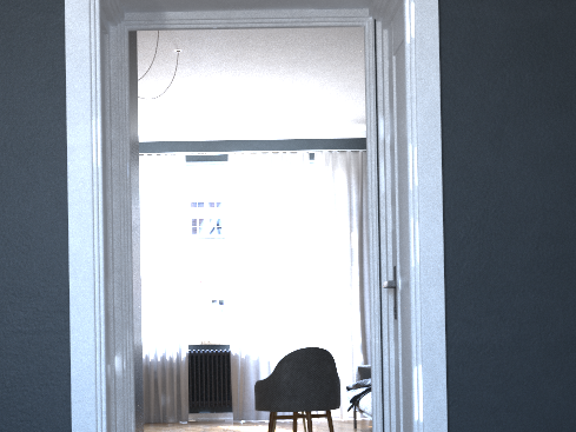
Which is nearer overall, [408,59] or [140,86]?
[408,59]

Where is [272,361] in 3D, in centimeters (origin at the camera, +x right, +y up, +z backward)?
(-16, -150, -1068)

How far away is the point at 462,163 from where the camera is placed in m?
3.37

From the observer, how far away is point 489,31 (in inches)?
135

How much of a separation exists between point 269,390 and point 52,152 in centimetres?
432

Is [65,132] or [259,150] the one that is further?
[259,150]

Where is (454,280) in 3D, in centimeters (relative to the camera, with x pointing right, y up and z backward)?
(52, -21, -333)

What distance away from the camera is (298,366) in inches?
286

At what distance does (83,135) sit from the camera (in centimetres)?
329

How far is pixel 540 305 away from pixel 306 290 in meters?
7.45

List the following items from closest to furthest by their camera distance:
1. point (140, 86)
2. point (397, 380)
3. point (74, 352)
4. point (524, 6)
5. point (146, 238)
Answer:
point (74, 352), point (524, 6), point (397, 380), point (140, 86), point (146, 238)

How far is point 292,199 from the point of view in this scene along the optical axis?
1086cm

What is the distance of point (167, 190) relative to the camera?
1083 cm

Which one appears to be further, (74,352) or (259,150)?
(259,150)

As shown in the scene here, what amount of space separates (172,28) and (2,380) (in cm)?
176

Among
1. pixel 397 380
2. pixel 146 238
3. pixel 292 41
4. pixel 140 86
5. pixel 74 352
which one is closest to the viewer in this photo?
pixel 74 352

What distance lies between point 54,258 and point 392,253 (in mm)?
1460

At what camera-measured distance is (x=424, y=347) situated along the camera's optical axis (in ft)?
10.7

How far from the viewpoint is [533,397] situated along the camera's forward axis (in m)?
3.30

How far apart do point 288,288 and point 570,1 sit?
295 inches

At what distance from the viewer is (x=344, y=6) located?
4.32 m

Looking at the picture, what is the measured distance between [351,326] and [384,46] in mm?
6732

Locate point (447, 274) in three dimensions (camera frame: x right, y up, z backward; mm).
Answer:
(503, -188, -3328)
